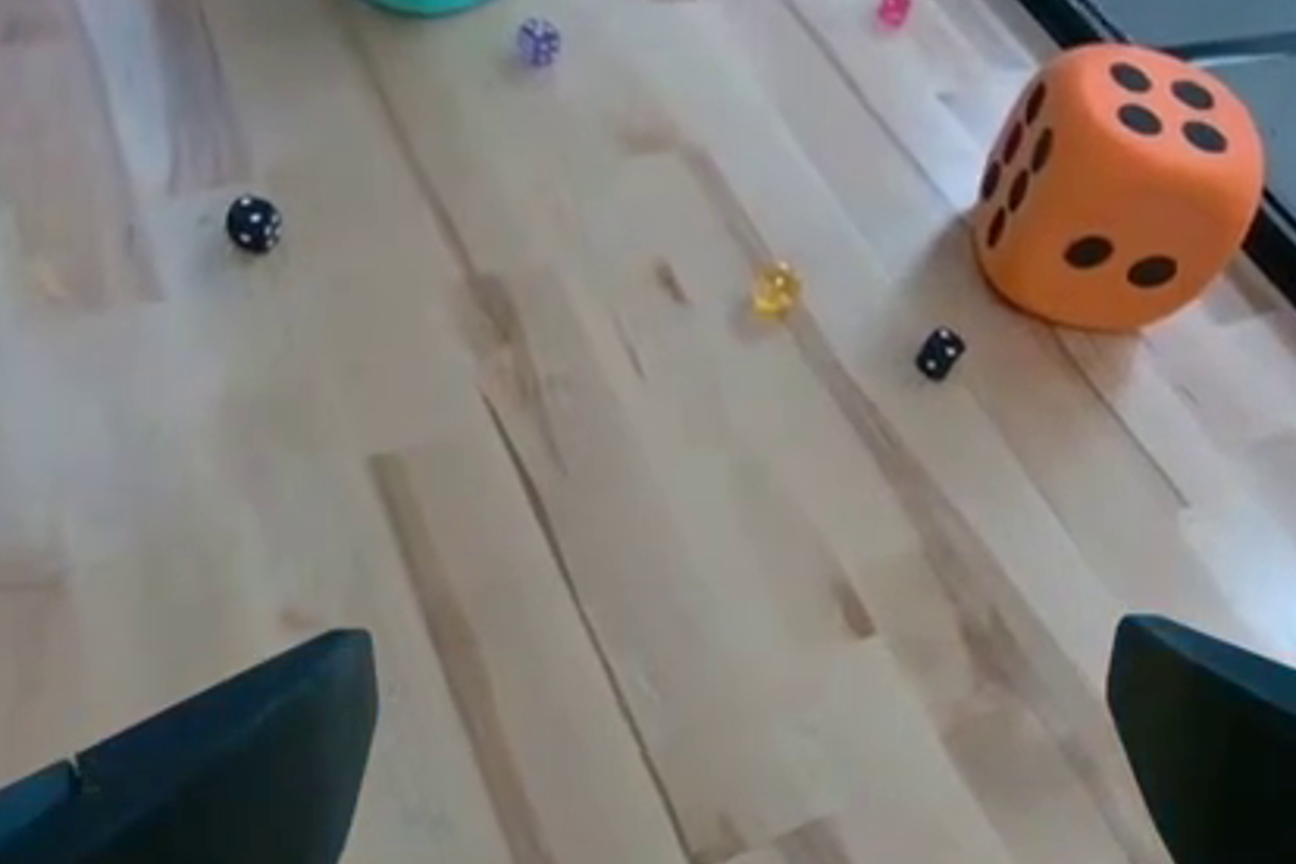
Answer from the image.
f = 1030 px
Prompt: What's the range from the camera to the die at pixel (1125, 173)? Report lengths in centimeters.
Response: 35.5 cm

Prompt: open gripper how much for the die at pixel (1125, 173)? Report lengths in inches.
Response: 3.9 in

